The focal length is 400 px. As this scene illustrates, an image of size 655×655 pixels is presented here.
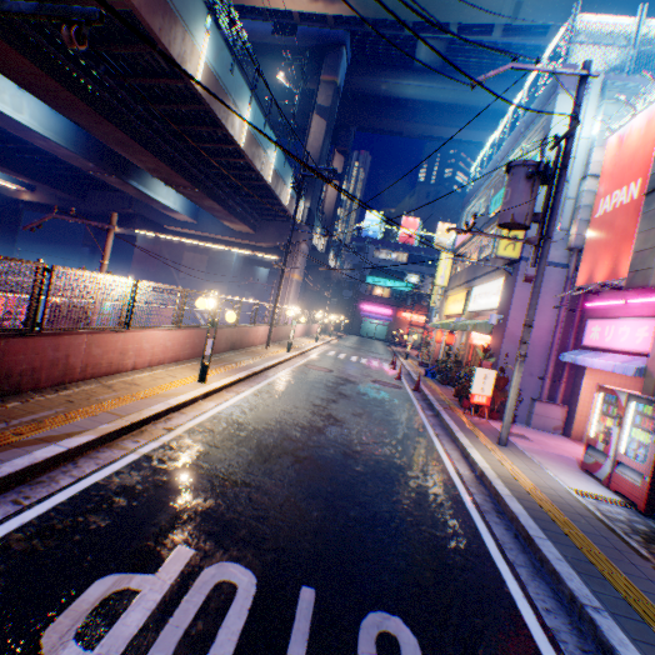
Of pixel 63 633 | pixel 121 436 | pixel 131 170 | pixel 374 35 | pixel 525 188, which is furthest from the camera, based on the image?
pixel 374 35

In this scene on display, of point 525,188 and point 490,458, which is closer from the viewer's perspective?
point 490,458

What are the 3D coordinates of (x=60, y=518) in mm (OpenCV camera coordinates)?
(-2766, 1966, 4021)

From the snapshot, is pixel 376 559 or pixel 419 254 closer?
pixel 376 559

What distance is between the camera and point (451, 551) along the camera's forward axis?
5261 millimetres

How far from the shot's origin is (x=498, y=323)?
1571cm

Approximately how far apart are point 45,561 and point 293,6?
113 feet

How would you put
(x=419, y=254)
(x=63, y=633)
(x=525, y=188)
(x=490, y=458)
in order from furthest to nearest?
(x=419, y=254)
(x=525, y=188)
(x=490, y=458)
(x=63, y=633)

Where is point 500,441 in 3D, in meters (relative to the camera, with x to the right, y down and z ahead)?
(4.42, 2.93, 10.68)

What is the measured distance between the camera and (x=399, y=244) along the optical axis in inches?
2547

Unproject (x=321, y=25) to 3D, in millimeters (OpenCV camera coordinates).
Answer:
(-517, -23954, 31117)

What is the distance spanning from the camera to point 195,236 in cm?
3586

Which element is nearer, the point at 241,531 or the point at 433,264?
the point at 241,531

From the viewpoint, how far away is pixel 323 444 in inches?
324

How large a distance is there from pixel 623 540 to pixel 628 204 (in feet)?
30.7

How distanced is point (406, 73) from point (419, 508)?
4020 cm

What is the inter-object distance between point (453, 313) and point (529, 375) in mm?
11253

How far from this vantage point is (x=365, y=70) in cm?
3683

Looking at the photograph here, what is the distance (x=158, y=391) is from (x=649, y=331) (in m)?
12.1

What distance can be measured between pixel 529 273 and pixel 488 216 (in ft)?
23.9

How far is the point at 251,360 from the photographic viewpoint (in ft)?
50.5

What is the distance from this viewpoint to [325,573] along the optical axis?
4218mm

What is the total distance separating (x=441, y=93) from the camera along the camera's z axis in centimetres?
3676
